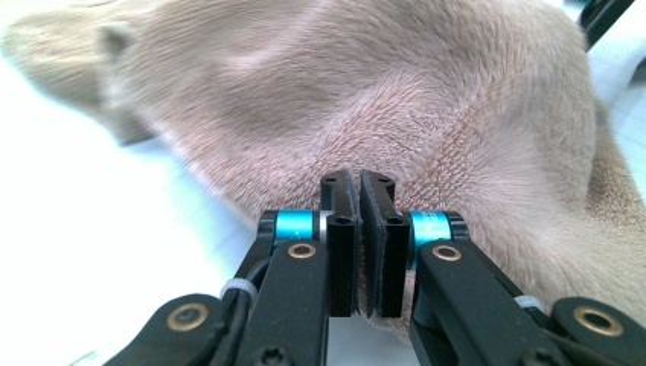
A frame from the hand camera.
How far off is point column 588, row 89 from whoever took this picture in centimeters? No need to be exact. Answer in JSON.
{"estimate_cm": 16}
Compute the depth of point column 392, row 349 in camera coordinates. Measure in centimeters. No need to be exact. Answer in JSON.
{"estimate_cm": 13}
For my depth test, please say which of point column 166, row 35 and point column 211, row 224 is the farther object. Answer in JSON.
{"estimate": "point column 211, row 224"}
